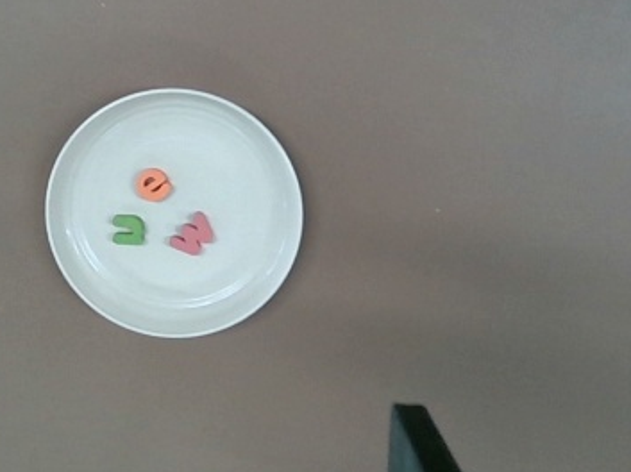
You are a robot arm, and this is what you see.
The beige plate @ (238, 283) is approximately 20.0 centimeters in width.
